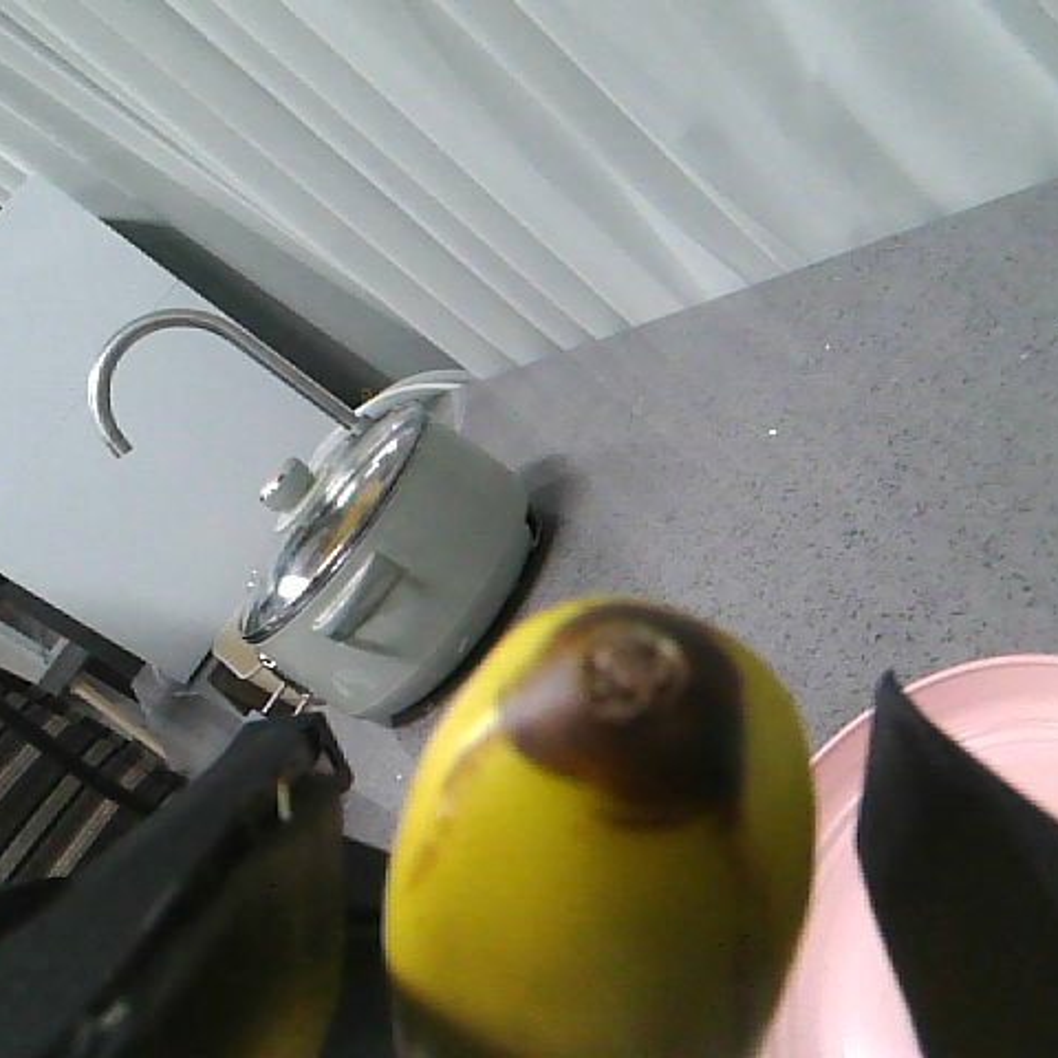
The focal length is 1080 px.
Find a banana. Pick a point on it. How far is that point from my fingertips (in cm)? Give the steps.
Where the fingertips would meet: at (598, 801), depth ≈ 11.7 cm
Banana: at (600, 880), depth ≈ 7.5 cm
Ahead = object depth - fingertip depth = 7.5 - 11.7 = -4.2 cm
Right of the fingertips ≈ -0.1 cm
Down from the fingertips ≈ -0.6 cm
Straight-line distance = √(ahead² + right² + down²) = √((-4.2)² + (-0.1)² + (-0.6)²) = 4.2 cm
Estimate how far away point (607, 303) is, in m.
1.054
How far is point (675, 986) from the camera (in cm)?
7.9
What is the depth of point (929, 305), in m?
0.643
